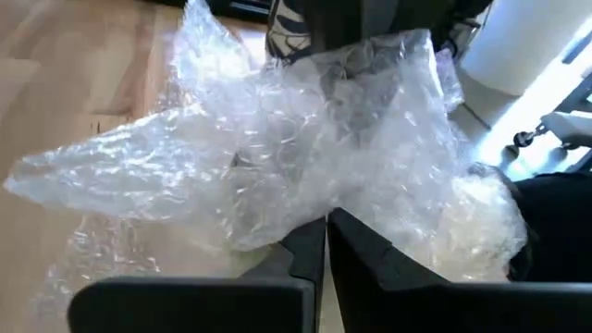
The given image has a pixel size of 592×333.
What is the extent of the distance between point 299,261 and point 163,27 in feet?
1.516

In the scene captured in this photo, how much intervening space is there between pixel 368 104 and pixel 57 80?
322 mm

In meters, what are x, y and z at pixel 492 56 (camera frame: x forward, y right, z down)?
(2.684, 1.757, -1.023)

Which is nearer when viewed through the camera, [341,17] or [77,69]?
[341,17]

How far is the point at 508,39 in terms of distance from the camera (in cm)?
256.3

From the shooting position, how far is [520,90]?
2.677 metres

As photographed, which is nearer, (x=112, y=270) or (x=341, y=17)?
(x=341, y=17)

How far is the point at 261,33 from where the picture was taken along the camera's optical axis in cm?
50.1

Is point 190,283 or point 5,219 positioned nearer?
point 190,283

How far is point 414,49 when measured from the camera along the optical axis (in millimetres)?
101

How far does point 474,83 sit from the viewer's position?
8.989ft

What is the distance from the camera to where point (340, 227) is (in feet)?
0.279

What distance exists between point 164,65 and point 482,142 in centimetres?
215.6

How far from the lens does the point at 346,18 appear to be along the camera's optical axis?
3.55 inches

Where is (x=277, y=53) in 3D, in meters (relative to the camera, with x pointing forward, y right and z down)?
(0.388, -0.027, -0.152)

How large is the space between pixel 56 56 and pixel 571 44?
10.958 ft

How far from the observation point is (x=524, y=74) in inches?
102.20
